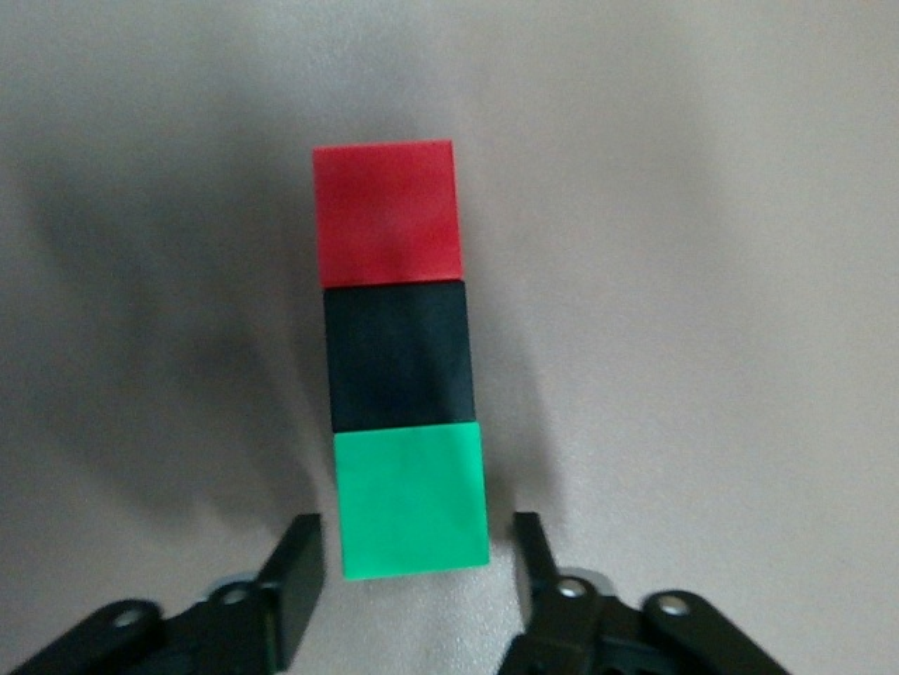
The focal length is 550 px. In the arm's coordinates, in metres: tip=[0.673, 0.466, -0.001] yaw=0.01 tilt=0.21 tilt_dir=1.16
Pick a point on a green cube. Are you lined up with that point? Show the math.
Green cube: at (410, 502)
Going straight down, the gripper lands at: (417, 537)
Error right in the picture ≈ -0.003 m
Error up in the picture ≈ 0.020 m
Picture right, in the arm's axes = (cos(yaw), sin(yaw)) = (cos(0.01), sin(0.01)) = (1.000, 0.010)
Picture up, in the arm's axes = (-sin(yaw), cos(yaw)) = (-0.010, 1.000)
Move = error right × picture right + error up × picture up = -0.003 × (1.000, 0.010) + 0.020 × (-0.010, 1.000) = (-0.003, 0.020) m
Target = tip + move = (0.673, 0.466) + (-0.003, 0.020) = (0.670, 0.486) m
Length of the move = √((-0.003)² + 0.020²) = 0.02022 m
Lined up (within 0.02 m)? 0.02022 ≥ 0.02, so no
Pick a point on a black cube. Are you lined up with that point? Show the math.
Black cube: at (399, 355)
Going straight down, the gripper lands at: (417, 537)
Error right in the picture ≈ -0.004 m
Error up in the picture ≈ 0.053 m
Picture right, in the arm's axes = (cos(yaw), sin(yaw)) = (cos(0.01), sin(0.01)) = (1.000, 0.010)
Picture up, in the arm's axes = (-sin(yaw), cos(yaw)) = (-0.010, 1.000)
Move = error right × picture right + error up × picture up = -0.004 × (1.000, 0.010) + 0.053 × (-0.010, 1.000) = (-0.005, 0.053) m
Target = tip + move = (0.673, 0.466) + (-0.005, 0.053) = (0.668, 0.519) m
Length of the move = √((-0.005)² + 0.053²) = 0.053 m
Lined up (within 0.02 m)? 0.053 ≥ 0.02, so no
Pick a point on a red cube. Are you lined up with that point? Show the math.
Red cube: at (386, 210)
Going straight down, the gripper lands at: (417, 537)
Error right in the picture ≈ -0.007 m
Error up in the picture ≈ 0.086 m
Picture right, in the arm's axes = (cos(yaw), sin(yaw)) = (cos(0.01), sin(0.01)) = (1.000, 0.010)
Picture up, in the arm's axes = (-sin(yaw), cos(yaw)) = (-0.010, 1.000)
Move = error right × picture right + error up × picture up = -0.007 × (1.000, 0.010) + 0.086 × (-0.010, 1.000) = (-0.008, 0.086) m
Target = tip + move = (0.673, 0.466) + (-0.008, 0.086) = (0.665, 0.552) m
Length of the move = √((-0.008)² + 0.086²) = 0.086 m
Lined up (within 0.02 m)? 0.086 ≥ 0.02, so no
